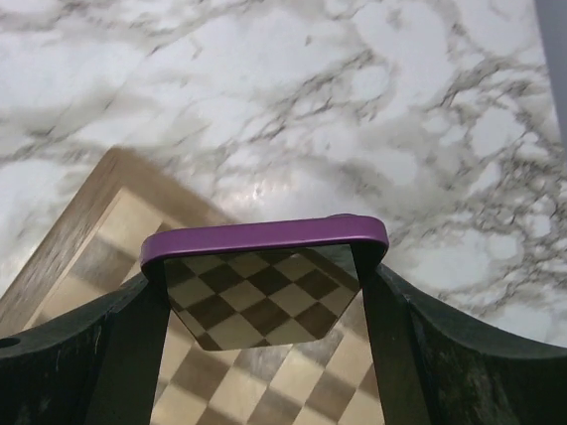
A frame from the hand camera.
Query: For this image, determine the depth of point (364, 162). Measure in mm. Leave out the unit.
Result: 317
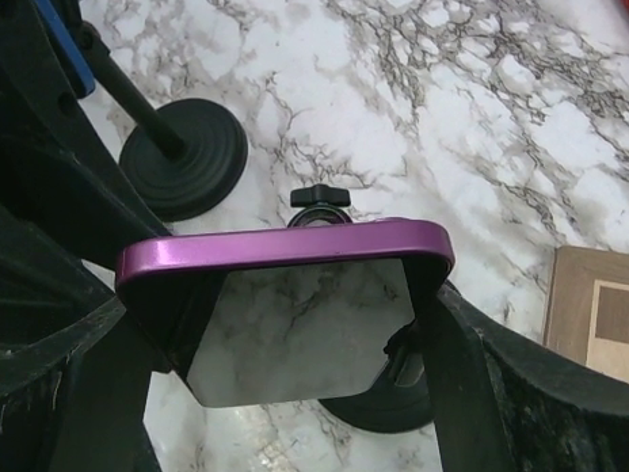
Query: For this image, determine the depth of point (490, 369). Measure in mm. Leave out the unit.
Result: 86
